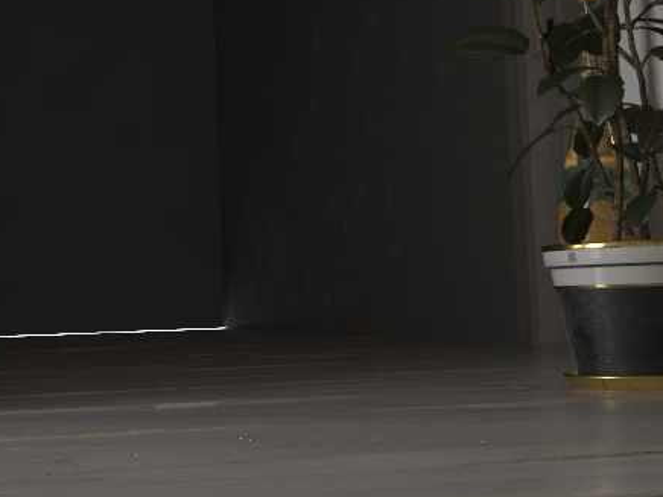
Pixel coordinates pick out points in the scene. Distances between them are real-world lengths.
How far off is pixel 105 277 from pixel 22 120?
3.91 feet

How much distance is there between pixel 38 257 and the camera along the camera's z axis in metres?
8.81

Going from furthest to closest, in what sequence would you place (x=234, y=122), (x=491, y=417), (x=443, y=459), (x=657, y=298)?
1. (x=234, y=122)
2. (x=657, y=298)
3. (x=491, y=417)
4. (x=443, y=459)

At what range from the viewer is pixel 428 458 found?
5.62 ft

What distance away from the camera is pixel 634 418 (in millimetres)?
2171

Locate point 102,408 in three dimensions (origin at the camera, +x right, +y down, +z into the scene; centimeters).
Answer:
(-45, 31, 261)

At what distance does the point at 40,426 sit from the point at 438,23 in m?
3.68

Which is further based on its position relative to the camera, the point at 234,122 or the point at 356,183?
the point at 234,122

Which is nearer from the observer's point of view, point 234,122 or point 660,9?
point 660,9

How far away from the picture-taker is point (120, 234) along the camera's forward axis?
900 cm

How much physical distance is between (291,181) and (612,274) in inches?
195

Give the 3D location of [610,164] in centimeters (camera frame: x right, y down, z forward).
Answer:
(69, -21, 347)

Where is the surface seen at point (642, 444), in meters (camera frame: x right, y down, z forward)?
(0.40, 0.25, 1.81)

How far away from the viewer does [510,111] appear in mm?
5035

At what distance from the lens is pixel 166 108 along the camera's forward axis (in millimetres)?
9131

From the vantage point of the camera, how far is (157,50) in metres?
9.13

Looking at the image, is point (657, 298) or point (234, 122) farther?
point (234, 122)

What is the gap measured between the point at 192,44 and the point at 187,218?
47.3 inches

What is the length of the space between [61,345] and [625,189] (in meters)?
3.63

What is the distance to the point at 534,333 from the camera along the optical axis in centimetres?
500

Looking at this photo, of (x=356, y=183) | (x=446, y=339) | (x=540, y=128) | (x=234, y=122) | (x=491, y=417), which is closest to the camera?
(x=491, y=417)

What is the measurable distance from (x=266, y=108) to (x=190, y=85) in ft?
4.33

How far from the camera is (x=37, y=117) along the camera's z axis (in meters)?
8.84
